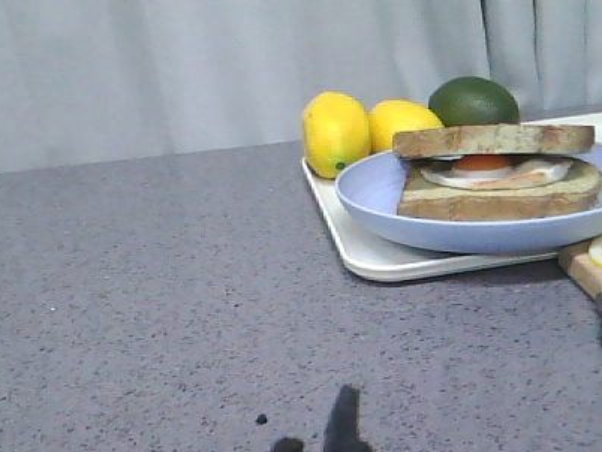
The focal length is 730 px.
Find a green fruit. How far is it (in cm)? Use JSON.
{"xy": [466, 101], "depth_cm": 64.1}
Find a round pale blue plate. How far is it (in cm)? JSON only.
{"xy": [369, 187], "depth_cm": 57.9}
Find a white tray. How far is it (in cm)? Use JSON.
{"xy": [379, 261], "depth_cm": 50.5}
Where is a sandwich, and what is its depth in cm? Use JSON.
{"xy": [472, 172], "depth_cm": 52.3}
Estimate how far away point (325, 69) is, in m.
0.749
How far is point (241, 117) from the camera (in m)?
0.760
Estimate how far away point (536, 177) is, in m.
0.507
